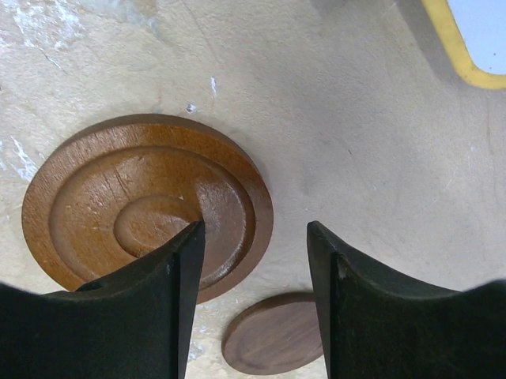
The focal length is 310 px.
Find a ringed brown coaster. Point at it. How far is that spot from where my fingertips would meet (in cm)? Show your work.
Where the fingertips would meet: at (255, 226), depth: about 15.0 cm
Ringed brown coaster: at (123, 185), depth: about 13.0 cm
Ahead = object depth - fingertip depth = 13.0 - 15.0 = -2.0 cm
Right of the fingertips: about -5.5 cm
Down from the fingertips: about -1.9 cm
Distance = sqrt(ahead^2 + right^2 + down^2) = sqrt((-2.0)^2 + (-5.5)^2 + (-1.9)^2) = 6.2 cm
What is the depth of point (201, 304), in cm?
19.3
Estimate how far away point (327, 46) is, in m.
0.12
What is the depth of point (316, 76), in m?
0.13
